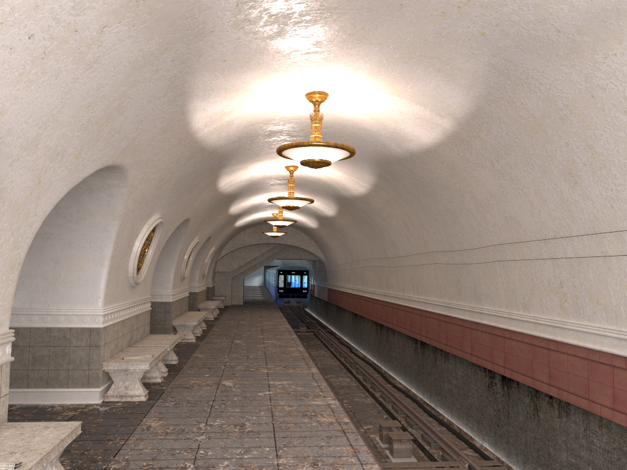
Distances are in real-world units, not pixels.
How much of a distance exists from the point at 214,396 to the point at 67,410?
1844 mm

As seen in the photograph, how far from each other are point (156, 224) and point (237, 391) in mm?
2900

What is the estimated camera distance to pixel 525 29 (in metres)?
4.33

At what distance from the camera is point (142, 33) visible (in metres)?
3.95

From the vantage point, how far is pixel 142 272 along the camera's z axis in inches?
358

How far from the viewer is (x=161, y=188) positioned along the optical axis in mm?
8002

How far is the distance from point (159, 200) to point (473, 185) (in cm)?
466

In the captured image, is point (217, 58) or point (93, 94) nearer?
point (93, 94)

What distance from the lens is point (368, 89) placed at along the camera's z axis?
6.59 m

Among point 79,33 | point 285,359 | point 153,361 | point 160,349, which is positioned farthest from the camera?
point 285,359

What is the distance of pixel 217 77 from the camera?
18.3 feet

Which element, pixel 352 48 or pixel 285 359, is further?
pixel 285 359

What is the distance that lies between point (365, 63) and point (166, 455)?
14.6 feet

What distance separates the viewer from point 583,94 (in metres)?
4.55

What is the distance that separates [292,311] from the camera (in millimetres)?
39273

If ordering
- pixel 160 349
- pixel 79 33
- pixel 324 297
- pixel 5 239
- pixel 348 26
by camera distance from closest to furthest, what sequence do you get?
pixel 79 33, pixel 5 239, pixel 348 26, pixel 160 349, pixel 324 297

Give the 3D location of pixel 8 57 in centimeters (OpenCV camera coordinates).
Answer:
(-171, -100, 305)

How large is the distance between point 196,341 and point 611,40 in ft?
37.1

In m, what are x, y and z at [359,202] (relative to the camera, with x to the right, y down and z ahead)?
(1.11, -0.80, 13.20)

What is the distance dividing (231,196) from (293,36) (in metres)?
8.86

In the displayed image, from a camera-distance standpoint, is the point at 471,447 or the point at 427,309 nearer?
the point at 471,447

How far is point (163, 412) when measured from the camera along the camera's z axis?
21.8ft

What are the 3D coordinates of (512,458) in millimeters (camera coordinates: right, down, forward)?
(2835, 3185, 7748)
